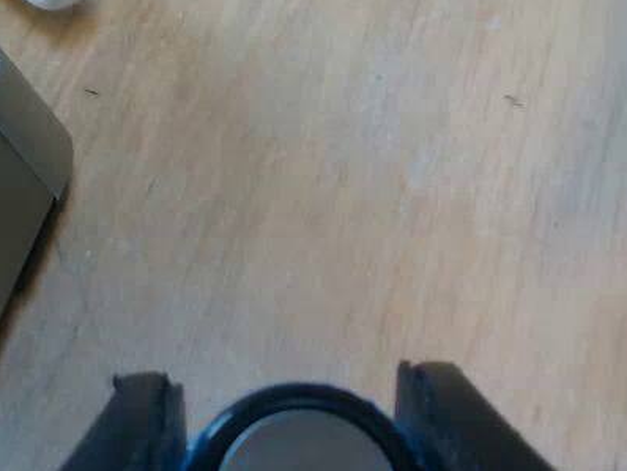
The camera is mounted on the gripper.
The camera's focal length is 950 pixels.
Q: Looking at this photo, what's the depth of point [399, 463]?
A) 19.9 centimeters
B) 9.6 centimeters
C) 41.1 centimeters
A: B)
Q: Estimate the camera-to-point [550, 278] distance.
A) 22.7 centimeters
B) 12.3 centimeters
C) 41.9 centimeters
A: A)
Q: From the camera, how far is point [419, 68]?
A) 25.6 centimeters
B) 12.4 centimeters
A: A)
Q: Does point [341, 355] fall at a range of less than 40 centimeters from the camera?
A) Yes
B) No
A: A)
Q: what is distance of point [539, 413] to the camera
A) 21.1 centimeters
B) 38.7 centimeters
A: A)
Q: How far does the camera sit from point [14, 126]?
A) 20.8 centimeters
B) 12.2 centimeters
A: A)
